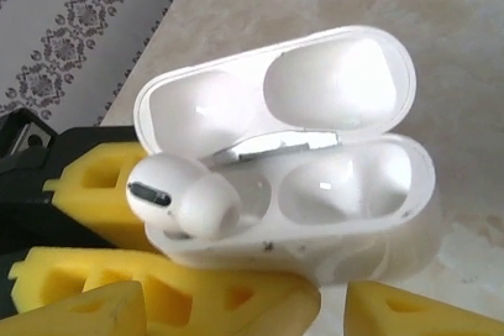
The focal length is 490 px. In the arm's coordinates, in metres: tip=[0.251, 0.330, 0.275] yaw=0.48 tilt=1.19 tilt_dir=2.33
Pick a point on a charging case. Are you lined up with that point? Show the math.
Charging case: pixel (347, 211)
Spot straight below the gripper: (249, 306)
Error right in the picture: about 0.022 m
Error up in the picture: about 0.014 m
Picture right, in the arm's axes = (cos(yaw), sin(yaw)) = (cos(0.48), sin(0.48)) = (0.887, 0.462)
Picture up, in the arm's axes = (-sin(yaw), cos(yaw)) = (-0.462, 0.887)
Move = error right * picture right + error up * picture up = 0.022 * (0.887, 0.462) + 0.014 * (-0.462, 0.887) = (0.013, 0.023) m
Target = tip + move = (0.251, 0.330) + (0.013, 0.023) = (0.264, 0.353) m
Length of the move = sqrt(0.013^2 + 0.023^2) = 0.026 m
Lined up (within 0.02 m)? 0.026 >= 0.02, so no
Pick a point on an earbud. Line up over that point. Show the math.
Earbud: pixel (174, 195)
Spot straight below the gripper: (249, 306)
Error right in the picture: about -0.003 m
Error up in the picture: about 0.016 m
Picture right, in the arm's axes = (cos(yaw), sin(yaw)) = (cos(0.48), sin(0.48)) = (0.887, 0.462)
Picture up, in the arm's axes = (-sin(yaw), cos(yaw)) = (-0.462, 0.887)
Move = error right * picture right + error up * picture up = -0.003 * (0.887, 0.462) + 0.016 * (-0.462, 0.887) = (-0.010, 0.013) m
Target = tip + move = (0.251, 0.330) + (-0.010, 0.013) = (0.241, 0.343) m
Length of the move = sqrt((-0.010)^2 + 0.013^2) = 0.016 m
Already lined up (within 0.02 m)? 0.016 < 0.02, so yes
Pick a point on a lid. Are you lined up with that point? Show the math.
Lid: pixel (345, 79)
Spot straight below the gripper: (249, 306)
Error right in the picture: about 0.030 m
Error up in the picture: about 0.035 m
Picture right, in the arm's axes = (cos(yaw), sin(yaw)) = (cos(0.48), sin(0.48)) = (0.887, 0.462)
Picture up, in the arm's axes = (-sin(yaw), cos(yaw)) = (-0.462, 0.887)
Move = error right * picture right + error up * picture up = 0.030 * (0.887, 0.462) + 0.035 * (-0.462, 0.887) = (0.010, 0.045) m
Target = tip + move = (0.251, 0.330) + (0.010, 0.045) = (0.261, 0.375) m
Length of the move = sqrt(0.010^2 + 0.045^2) = 0.046 m
Lined up (within 0.02 m)? 0.046 >= 0.02, so no
